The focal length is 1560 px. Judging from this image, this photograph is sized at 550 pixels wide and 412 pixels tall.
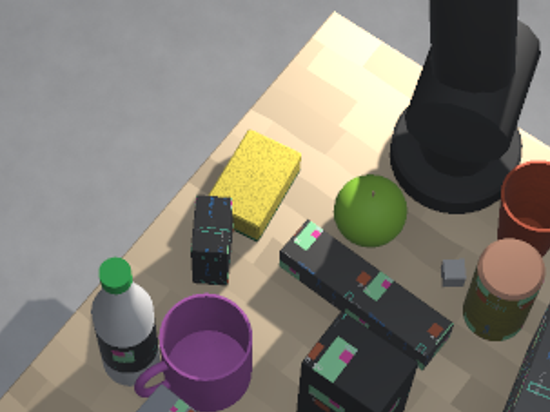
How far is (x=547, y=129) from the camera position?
264.5 cm

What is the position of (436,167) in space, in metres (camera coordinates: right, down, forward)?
(0.172, -0.040, 1.682)

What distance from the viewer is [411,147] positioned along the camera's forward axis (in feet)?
5.568

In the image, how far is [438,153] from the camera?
5.291ft

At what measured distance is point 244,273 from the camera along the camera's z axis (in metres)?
1.668

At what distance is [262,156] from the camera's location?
1.683 m

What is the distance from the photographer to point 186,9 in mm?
2734

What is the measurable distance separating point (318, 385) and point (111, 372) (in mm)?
236

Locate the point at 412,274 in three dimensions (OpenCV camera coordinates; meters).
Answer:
(0.146, 0.073, 1.671)

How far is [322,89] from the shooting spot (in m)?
1.766

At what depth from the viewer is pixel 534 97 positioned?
8.764 ft

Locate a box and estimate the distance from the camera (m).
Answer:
[211,240], 1.590 m
